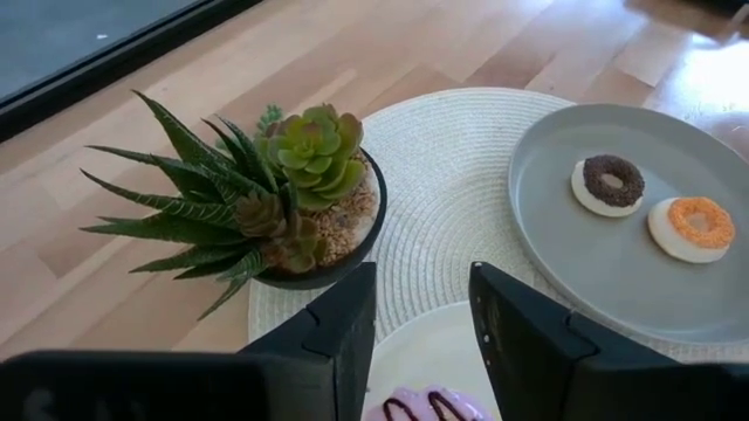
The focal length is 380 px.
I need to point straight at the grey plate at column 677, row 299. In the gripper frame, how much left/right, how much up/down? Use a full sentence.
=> To center the grey plate at column 677, row 299 on the tool axis, the gripper moves 7.4 in to the right and 3.3 in down.
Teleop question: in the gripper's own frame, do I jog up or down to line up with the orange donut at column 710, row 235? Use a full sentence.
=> To aim directly at the orange donut at column 710, row 235, the end effector must shift, in its own frame, down.
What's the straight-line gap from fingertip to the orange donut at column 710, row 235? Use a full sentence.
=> Measured from the fingertips, the orange donut at column 710, row 235 is 10.1 in away.
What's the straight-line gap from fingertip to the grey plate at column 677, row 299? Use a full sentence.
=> Measured from the fingertips, the grey plate at column 677, row 299 is 9.4 in away.
